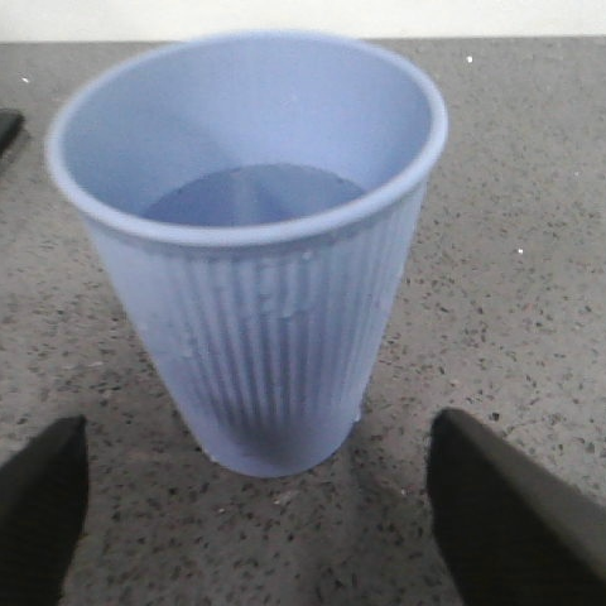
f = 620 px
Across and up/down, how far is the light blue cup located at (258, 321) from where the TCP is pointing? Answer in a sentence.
In the plane normal to the approach direction, the tool must move to align with the light blue cup located at (258, 321) by 0.2cm to the left and 2.4cm up.

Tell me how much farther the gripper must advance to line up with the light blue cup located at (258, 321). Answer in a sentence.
Ignoring sideways offset, the light blue cup located at (258, 321) is ahead of the fingertips along the approach axis by 1.0cm.

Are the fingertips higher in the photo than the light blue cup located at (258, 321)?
No.

